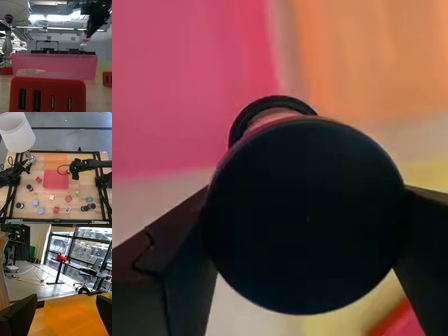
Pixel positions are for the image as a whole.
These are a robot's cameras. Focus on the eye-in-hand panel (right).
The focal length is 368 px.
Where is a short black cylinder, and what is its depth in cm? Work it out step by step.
Pixel: (303, 215)
Endpoints: (260, 306), (350, 127)
Span in the image = √((350 − 260)² + (306 − 127)²) = 200 px
Actual span ≈ 4.7 cm
Distance from the camera = focal length × actual span / span in the image = 368 × 4.7 / 200 = 8.6 cm
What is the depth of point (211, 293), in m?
0.091
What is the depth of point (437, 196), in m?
0.084
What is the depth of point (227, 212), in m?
0.084
